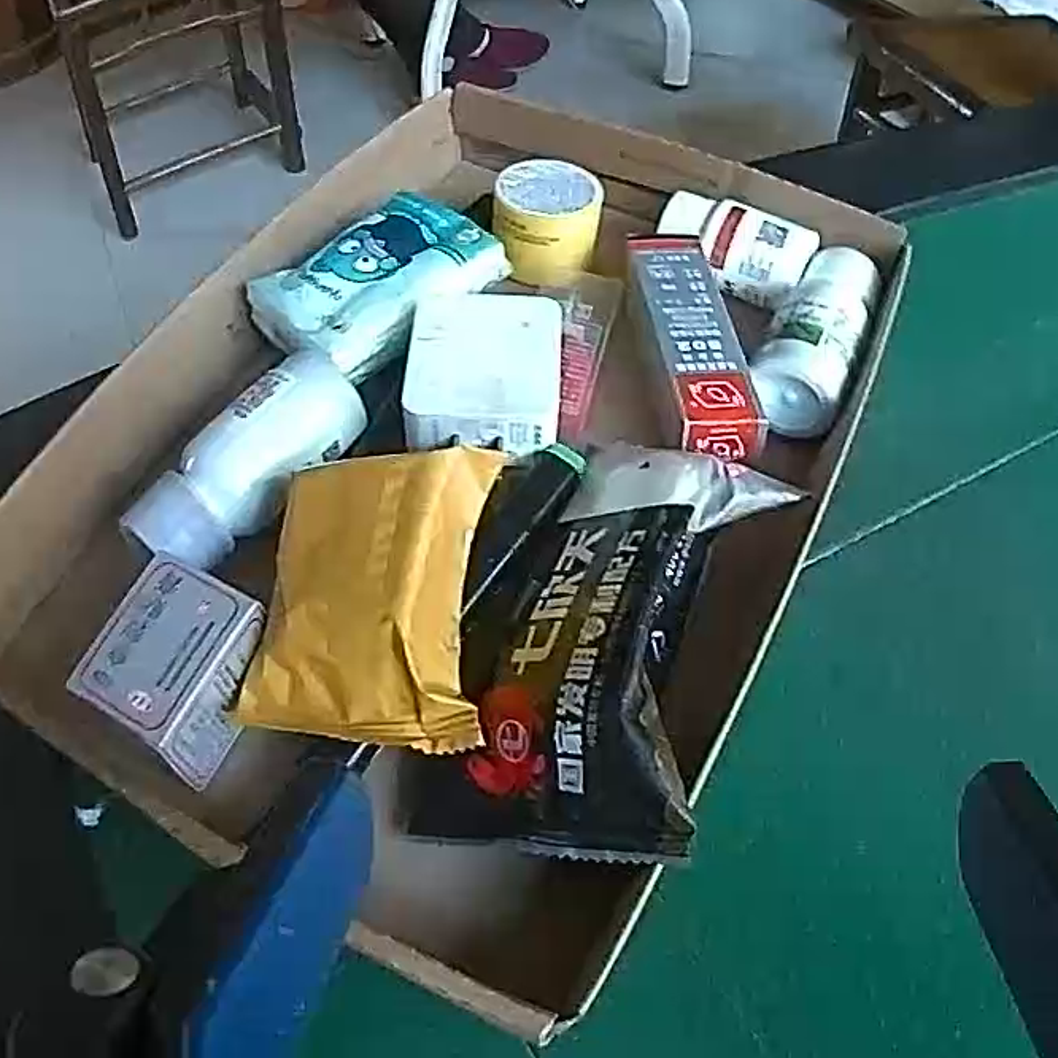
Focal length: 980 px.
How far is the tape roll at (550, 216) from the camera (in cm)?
34.8
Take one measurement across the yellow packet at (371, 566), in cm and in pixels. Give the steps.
Real span ≈ 7.0 cm
Edge pixels: (354, 743), (382, 456)
Apparent span = √((382 − 354)² + (743 − 456)²) = 288 px
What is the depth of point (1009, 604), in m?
0.305
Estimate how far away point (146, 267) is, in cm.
153.8
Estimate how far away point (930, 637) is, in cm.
29.5
